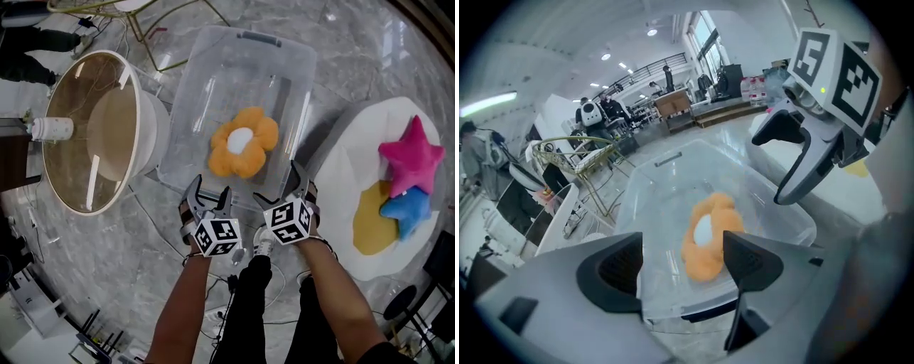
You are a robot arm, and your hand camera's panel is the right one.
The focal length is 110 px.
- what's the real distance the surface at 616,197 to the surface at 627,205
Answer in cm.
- 80.2 cm
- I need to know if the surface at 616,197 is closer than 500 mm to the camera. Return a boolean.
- false
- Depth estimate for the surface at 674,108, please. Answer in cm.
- 180.8 cm
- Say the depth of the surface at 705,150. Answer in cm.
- 53.5 cm
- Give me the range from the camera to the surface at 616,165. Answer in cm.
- 198.2 cm
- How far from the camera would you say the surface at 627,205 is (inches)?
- 15.5 in
